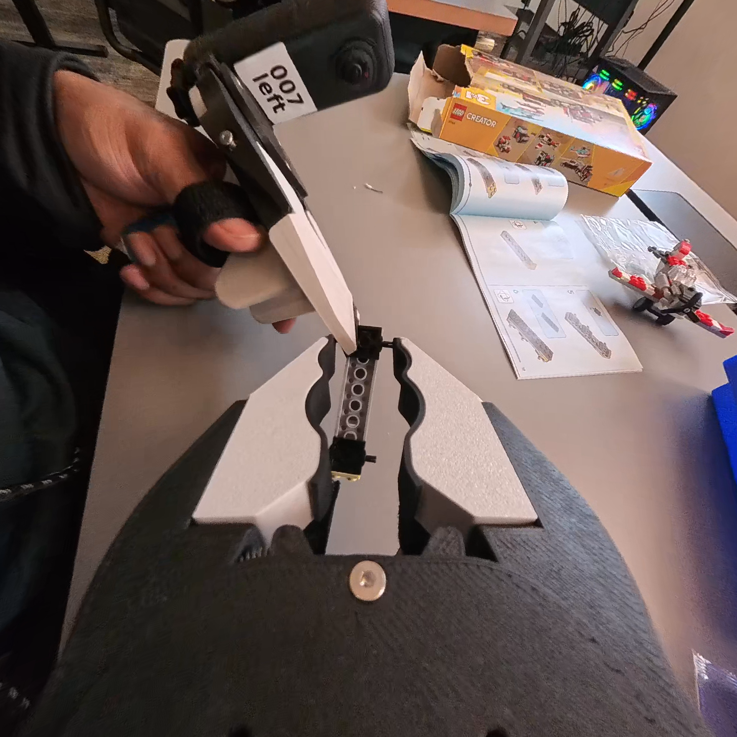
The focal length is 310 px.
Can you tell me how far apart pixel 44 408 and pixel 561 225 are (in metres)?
0.489

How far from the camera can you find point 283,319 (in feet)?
0.615

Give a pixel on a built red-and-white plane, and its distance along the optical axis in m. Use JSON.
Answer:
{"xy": [674, 287], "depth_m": 0.276}

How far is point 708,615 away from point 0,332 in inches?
17.85

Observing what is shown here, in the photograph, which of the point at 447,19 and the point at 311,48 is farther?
the point at 447,19

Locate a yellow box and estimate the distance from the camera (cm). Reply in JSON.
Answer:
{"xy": [538, 135], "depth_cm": 38.0}

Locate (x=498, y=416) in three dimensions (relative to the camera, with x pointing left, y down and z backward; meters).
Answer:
(-0.038, 0.014, -0.091)

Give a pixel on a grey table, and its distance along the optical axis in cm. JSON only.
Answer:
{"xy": [399, 239], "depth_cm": 29.6}

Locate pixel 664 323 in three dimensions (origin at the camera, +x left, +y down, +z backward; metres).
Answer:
(-0.289, -0.044, -0.302)

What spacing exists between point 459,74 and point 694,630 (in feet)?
2.230

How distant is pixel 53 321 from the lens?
21.4 cm

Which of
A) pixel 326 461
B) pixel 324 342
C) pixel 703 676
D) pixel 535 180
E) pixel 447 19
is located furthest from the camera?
pixel 447 19

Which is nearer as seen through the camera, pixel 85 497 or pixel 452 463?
pixel 452 463

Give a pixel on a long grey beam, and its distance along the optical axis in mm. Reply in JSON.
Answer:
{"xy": [357, 392], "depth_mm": 148}

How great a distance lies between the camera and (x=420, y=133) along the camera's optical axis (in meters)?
0.401

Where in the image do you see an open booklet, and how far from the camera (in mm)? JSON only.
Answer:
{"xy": [538, 287], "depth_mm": 299}

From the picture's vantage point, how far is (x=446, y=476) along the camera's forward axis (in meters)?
0.072

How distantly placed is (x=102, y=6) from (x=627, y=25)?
3047 millimetres

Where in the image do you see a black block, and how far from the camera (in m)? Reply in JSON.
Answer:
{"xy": [347, 454], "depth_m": 0.141}

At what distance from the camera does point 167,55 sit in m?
0.361

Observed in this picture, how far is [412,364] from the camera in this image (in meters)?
0.113

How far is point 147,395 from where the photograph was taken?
0.606 ft

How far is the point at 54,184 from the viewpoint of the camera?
0.529 feet
